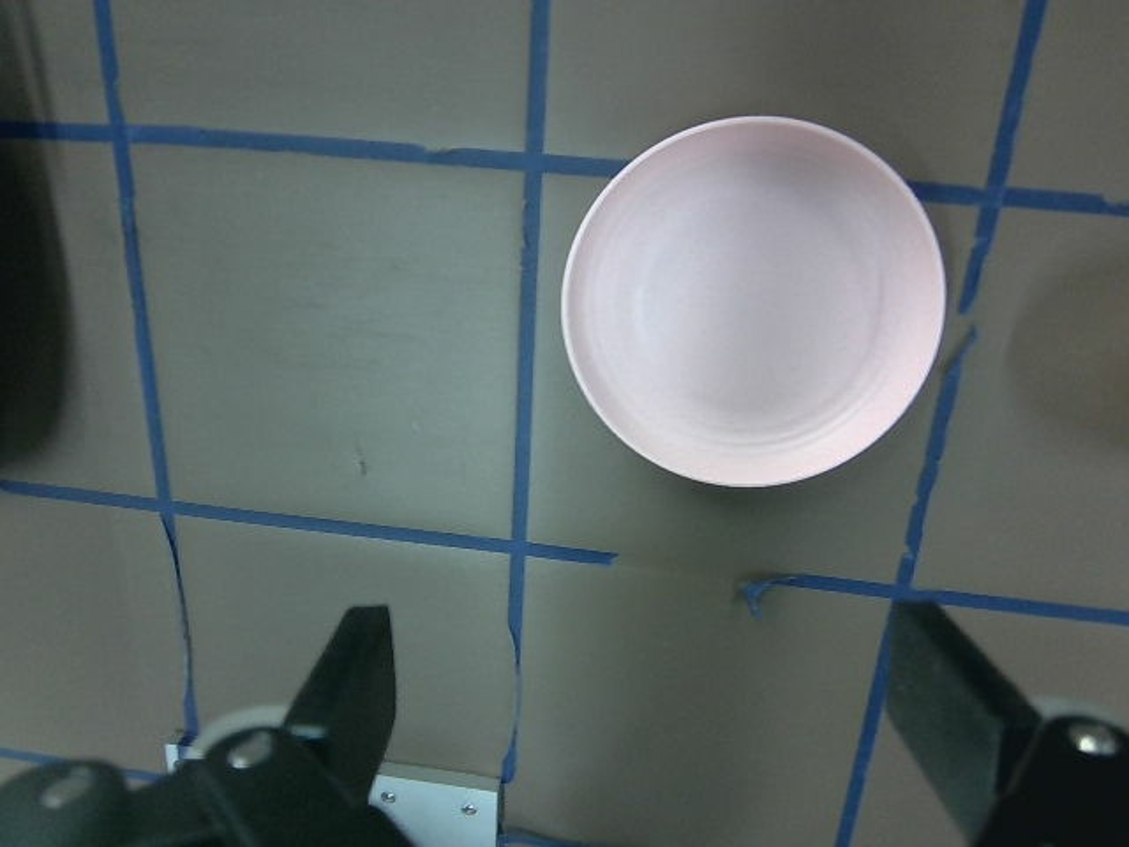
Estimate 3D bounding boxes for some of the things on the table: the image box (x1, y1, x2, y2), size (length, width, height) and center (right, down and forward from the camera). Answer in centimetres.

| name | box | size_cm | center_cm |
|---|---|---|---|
| pink plate | [563, 116, 946, 485] | [19.1, 19.0, 2.5] | [10.0, -6.2, 44.3] |

